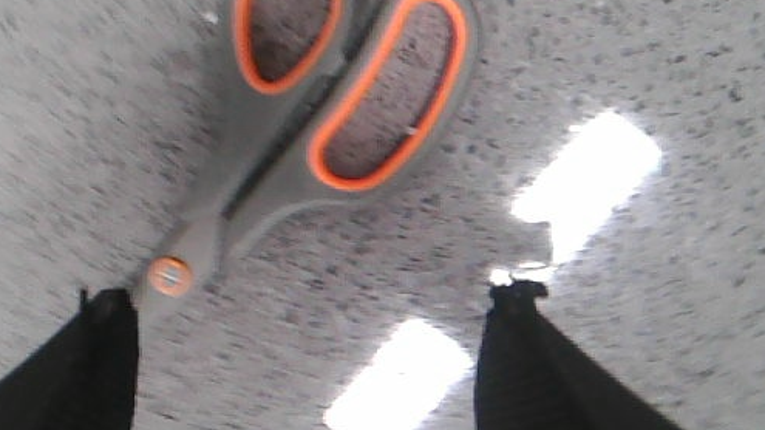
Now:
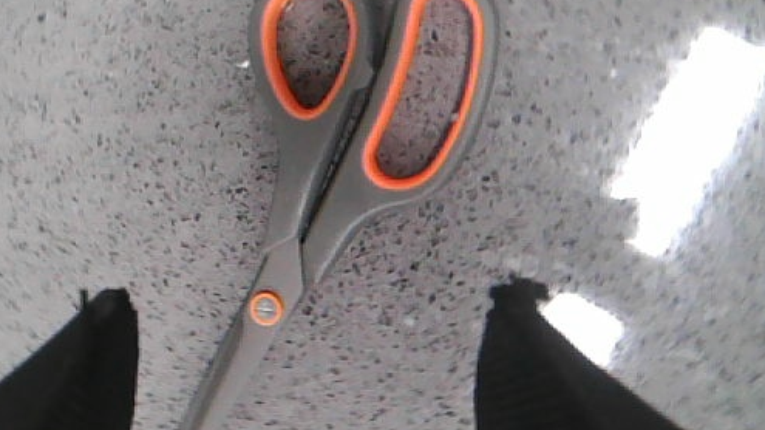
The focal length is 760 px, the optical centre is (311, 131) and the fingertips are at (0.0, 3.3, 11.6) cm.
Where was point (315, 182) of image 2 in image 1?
[255, 159]
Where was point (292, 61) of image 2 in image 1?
[262, 28]
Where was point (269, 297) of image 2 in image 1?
[174, 265]
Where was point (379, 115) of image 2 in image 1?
[338, 108]
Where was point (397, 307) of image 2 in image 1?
[305, 306]
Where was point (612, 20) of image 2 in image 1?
[587, 77]
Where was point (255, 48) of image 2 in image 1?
[227, 4]
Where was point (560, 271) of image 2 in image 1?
[473, 309]
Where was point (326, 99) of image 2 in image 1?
[287, 77]
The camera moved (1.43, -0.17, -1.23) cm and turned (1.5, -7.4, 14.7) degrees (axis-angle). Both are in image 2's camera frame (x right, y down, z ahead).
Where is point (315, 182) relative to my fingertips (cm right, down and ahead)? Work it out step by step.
In image 1: (255, 159)
Lens distortion: small
Corrected for the turn = (255, 159) rotated by (-1.5, 7.4, -14.7) degrees = (364, 180)
Shift in x = 364 - 315 = 49 px
Pixels from centre = 364 - 311 = 53 px
Depth = (focal length · move right - pixels from centre · move ahead) / shift = (760 · 1.43 - 53 · (-1.23)) / 49 = (1086.8 - (-65.19)) / 49 = 1151.99 / 49 = 23.5 cm
Right of the camera = (x - centre x) · depth / focal length = (315 - 311) · 23.5 / 760 = 0.1 cm
Down from the camera = (y - centre y) · depth / focal length = (182 - 131) · 23.5 / 760 = 1.6 cm
From the fingertips = (right, down, depth) - fingertips = (0.1, 1.6, 23.5) - (0.0, 3.3, 11.6) = (0.1, -1.7, 11.9) cm
Is that point where the fingertips would close? no
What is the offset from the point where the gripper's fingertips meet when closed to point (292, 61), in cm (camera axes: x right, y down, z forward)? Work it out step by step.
In image 1: (262, 28)
Lens distortion: small
Corrected for the turn = (262, 28) rotated by (-1.5, 7.4, -14.7) degrees = (337, 51)
Shift in x = 337 - 292 = 45 px
Pixels from centre = 337 - 311 = 26 px
Depth = (focal length · move right - pixels from centre · move ahead) / shift = (760 · 1.43 - 26 · (-1.23)) / 45 = (1086.8 - (-31.98)) / 45 = 1118.78 / 45 = 24.9 cm
Right of the camera = (x - centre x) · depth / focal length = (292 - 311) · 24.9 / 760 = -0.6 cm
Down from the camera = (y - centre y) · depth / focal length = (61 - 131) · 24.9 / 760 = -2.3 cm
From the fingertips = (right, down, depth) - fingertips = (-0.6, -2.3, 24.9) - (0.0, 3.3, 11.6) = (-0.6, -5.6, 13.3) cm
Is that point where the fingertips would close? no
